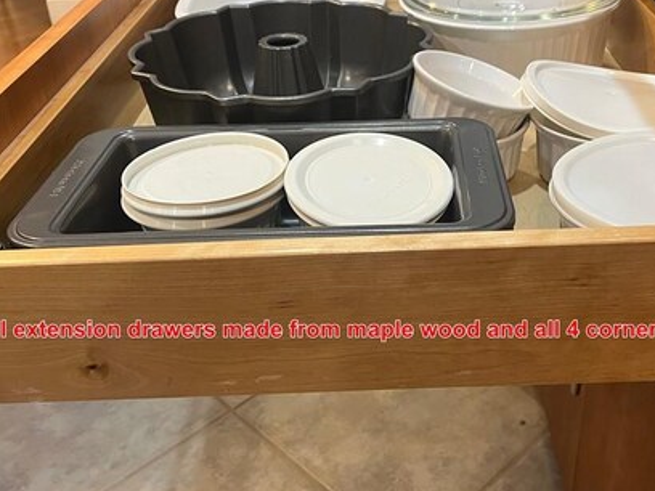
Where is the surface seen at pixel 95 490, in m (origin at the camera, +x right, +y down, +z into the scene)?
(-0.35, 0.38, 1.30)

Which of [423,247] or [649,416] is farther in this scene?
[649,416]

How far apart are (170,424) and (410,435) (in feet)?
1.32

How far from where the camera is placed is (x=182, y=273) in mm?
499

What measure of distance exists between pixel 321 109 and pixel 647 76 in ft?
0.98

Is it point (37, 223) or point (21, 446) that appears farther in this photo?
point (21, 446)

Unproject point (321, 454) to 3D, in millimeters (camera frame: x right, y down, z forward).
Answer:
(-8, 335, 1332)

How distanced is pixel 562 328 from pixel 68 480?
1.03 m

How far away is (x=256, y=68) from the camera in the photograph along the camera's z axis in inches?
33.9

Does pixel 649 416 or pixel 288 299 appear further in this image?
pixel 649 416

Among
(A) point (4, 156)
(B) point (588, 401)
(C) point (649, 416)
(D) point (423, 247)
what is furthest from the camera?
(B) point (588, 401)

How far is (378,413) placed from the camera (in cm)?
140

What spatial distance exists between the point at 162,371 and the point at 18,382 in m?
0.09

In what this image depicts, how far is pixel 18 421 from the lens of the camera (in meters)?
1.44

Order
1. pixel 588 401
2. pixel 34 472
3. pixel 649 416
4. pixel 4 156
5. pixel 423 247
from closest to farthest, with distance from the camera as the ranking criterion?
pixel 423 247 → pixel 4 156 → pixel 649 416 → pixel 588 401 → pixel 34 472

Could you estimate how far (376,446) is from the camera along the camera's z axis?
1337mm

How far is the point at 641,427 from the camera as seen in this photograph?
0.83 metres

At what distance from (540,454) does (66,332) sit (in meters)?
0.96

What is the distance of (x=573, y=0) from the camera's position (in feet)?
2.90

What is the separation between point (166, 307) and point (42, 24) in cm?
273

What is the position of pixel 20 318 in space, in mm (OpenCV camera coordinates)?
(-189, 45, 522)

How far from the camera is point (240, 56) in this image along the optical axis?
2.99 ft

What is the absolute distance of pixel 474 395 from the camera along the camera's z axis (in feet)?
4.65
